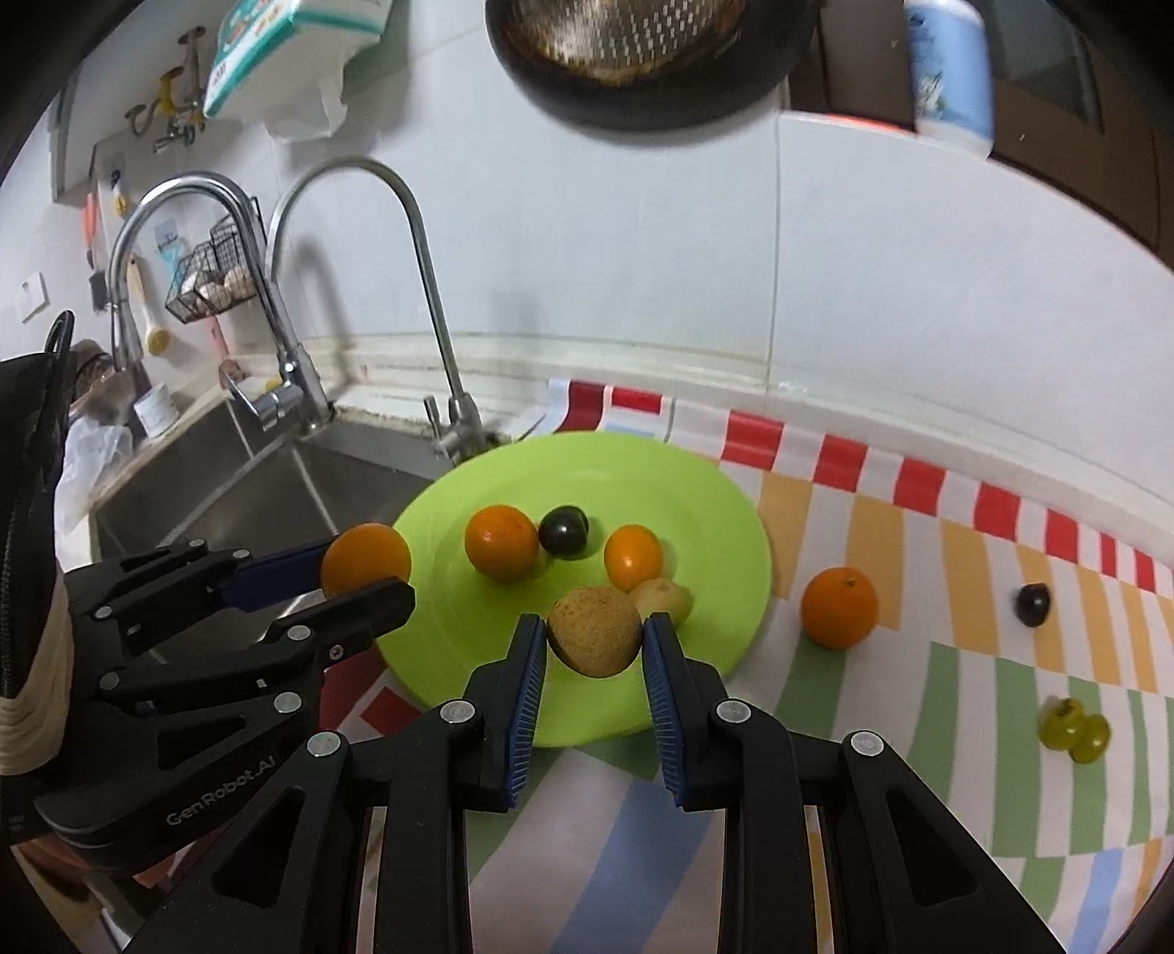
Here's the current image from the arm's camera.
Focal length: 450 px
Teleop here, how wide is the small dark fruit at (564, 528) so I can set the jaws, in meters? approx. 0.028 meters
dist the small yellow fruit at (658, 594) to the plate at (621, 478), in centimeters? approx. 11.1 centimeters
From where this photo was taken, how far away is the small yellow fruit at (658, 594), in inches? approx. 7.9 inches
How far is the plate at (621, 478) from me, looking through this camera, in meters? approx. 0.295 meters
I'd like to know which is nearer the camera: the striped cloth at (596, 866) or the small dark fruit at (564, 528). the striped cloth
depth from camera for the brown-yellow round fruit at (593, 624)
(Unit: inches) approx. 4.5 inches
